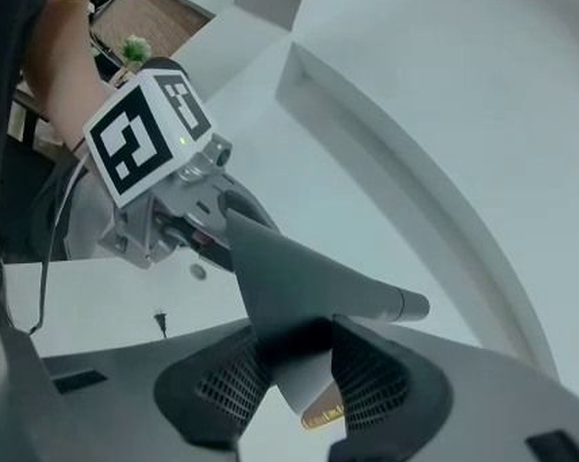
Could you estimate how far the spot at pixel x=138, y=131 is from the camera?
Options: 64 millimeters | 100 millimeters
100 millimeters
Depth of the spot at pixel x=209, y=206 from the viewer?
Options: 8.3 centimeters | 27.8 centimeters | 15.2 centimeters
15.2 centimeters
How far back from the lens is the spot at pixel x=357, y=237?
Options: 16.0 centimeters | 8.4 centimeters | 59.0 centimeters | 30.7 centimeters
59.0 centimeters
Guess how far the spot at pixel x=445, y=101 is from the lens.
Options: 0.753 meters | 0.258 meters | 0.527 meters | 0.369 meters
0.369 meters
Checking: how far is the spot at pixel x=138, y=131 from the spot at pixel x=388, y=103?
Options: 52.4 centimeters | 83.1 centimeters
52.4 centimeters
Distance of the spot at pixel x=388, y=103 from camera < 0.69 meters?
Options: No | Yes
Yes
